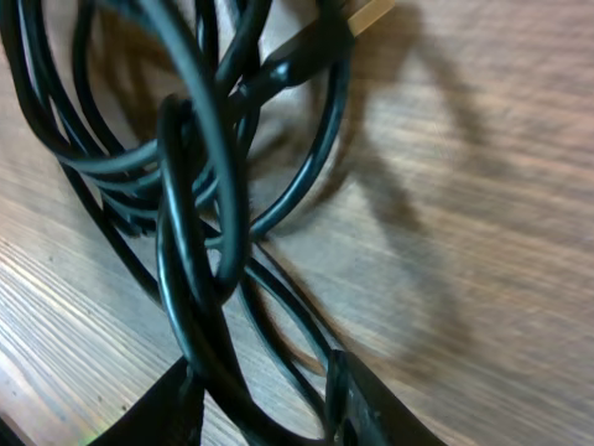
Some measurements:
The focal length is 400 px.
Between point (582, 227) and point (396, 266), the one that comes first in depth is point (582, 227).
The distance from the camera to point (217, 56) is 12.1 centimeters.
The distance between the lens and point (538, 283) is 10.1 centimeters.
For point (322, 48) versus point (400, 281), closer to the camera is point (322, 48).
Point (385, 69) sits 10.6 centimeters from the camera.
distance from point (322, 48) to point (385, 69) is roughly 2.0 centimeters
